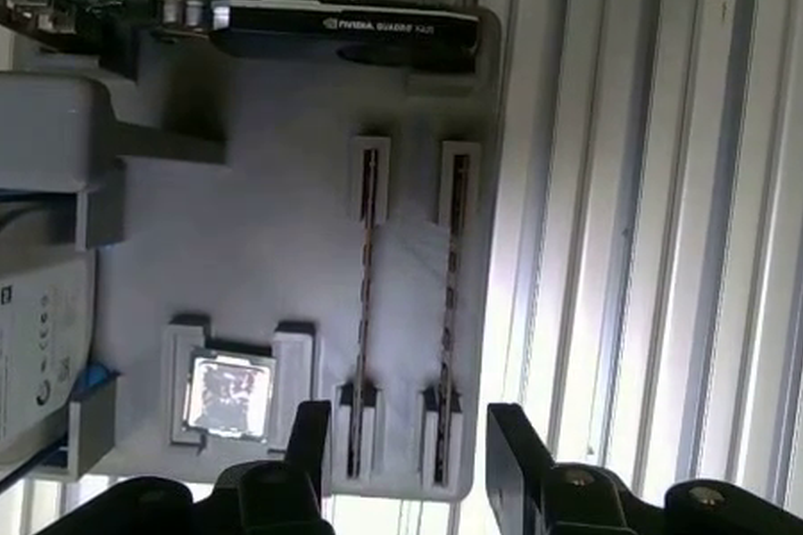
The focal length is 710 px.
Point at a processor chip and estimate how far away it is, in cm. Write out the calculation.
Position in the image: (231, 386)
Opposite edges: (225, 435), (234, 356)
Apparent size = sqrt((234 - 225)**2 + (435 - 356)**2) = 80 px
Actual size ~ 3.4 cm
Depth = focal length * actual size / apparent size = 710 * 3.4 / 80 = 30.2 cm
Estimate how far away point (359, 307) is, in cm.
30.4
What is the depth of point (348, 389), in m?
0.305
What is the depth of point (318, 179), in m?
0.302
